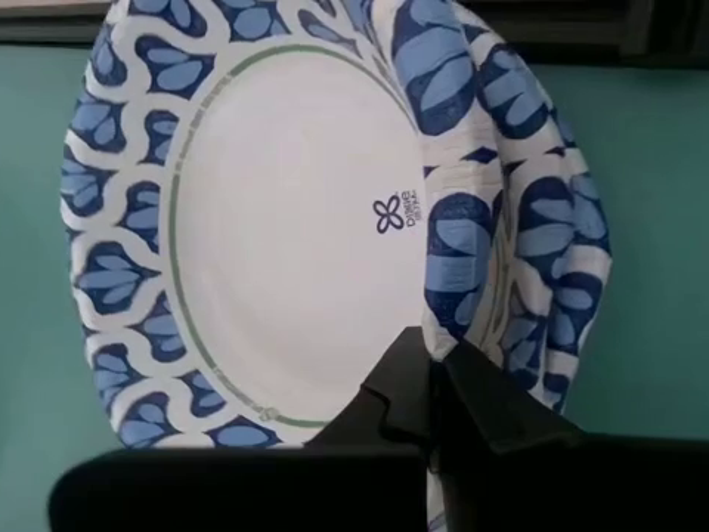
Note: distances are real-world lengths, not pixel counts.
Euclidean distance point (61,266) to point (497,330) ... 31.8 cm
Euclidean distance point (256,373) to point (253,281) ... 3.5 cm
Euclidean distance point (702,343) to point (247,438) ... 14.5 cm
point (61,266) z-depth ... 33.0 cm
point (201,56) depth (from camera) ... 18.0 cm
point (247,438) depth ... 16.3 cm
